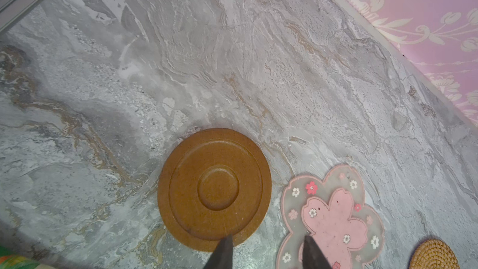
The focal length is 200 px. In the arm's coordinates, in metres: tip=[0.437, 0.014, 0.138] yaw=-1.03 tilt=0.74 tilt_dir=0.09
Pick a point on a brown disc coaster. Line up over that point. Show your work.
Brown disc coaster: pixel (214, 182)
Going straight down, the gripper lands at: (224, 207)
Offset right in the image ~ -0.011 m
Offset up in the image ~ 0.022 m
Image right, in the arm's axes = (cos(yaw), sin(yaw)) = (cos(-1.03), sin(-1.03)) = (0.515, -0.857)
Image up, in the arm's axes = (-sin(yaw), cos(yaw)) = (0.857, 0.515)
Move = offset right * image right + offset up * image up = -0.011 * (0.515, -0.857) + 0.022 * (0.857, 0.515) = (0.013, 0.021) m
Target = tip + move = (0.437, 0.014) + (0.013, 0.021) = (0.450, 0.035) m
Distance to move = sqrt(0.013**2 + 0.021**2) = 0.025 m
Already lined up (within 0.02 m)? 0.025 >= 0.02, so no
